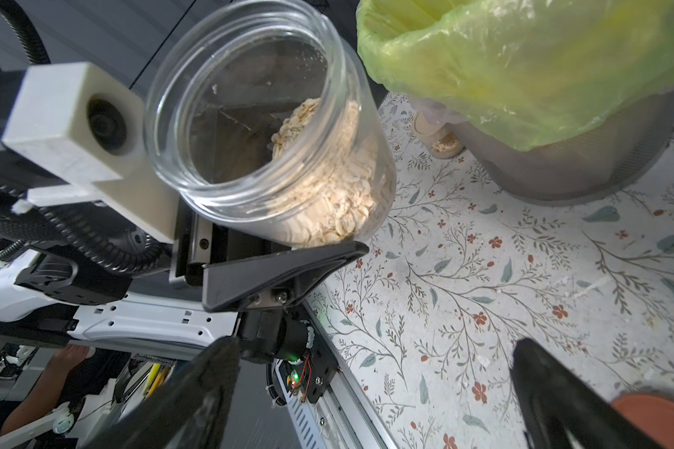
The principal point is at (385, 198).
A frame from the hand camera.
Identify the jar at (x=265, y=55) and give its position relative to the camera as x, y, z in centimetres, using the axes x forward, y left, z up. 12.2, 4.8, 5.6
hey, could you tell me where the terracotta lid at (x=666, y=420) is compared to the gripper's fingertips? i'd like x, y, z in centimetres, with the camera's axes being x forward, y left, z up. 12.3, -22.5, -11.4
